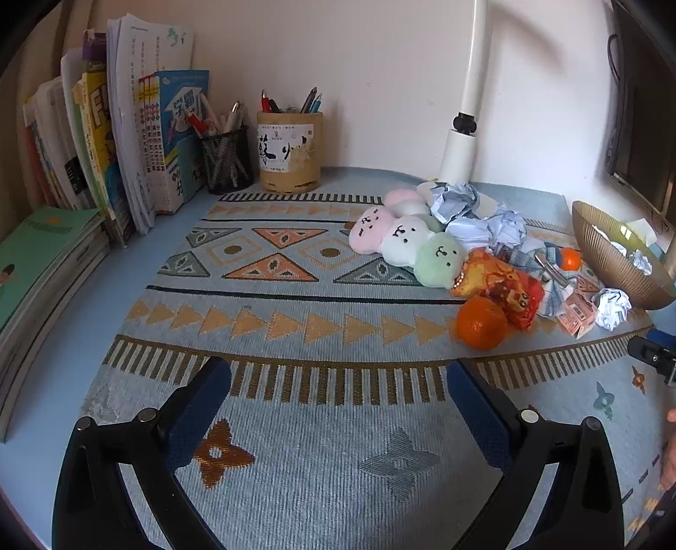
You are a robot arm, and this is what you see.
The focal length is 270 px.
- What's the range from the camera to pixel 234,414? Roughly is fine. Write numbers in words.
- thirteen centimetres
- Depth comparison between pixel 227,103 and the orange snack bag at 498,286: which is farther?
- pixel 227,103
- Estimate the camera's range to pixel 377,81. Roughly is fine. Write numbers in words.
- thirty-four centimetres
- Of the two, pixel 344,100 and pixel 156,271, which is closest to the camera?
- pixel 156,271
